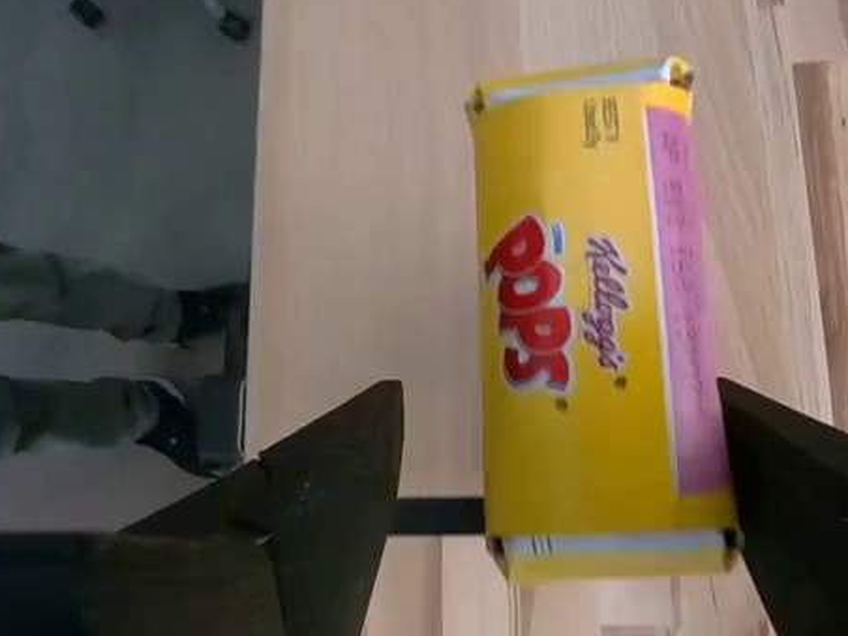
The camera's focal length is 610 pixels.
[request] Please work out how wide the yellow cereal carton is. Answer in m. Just the number.
[reply] 0.033
[request] what is distance between the black strip near (428, 514) and the yellow cereal carton near (608, 484)
Answer in m. Just the number.
[reply] 0.109
[request] Between the yellow cereal carton and the black strip near (428, 514), what's closest to the camera?
[reply] yellow cereal carton
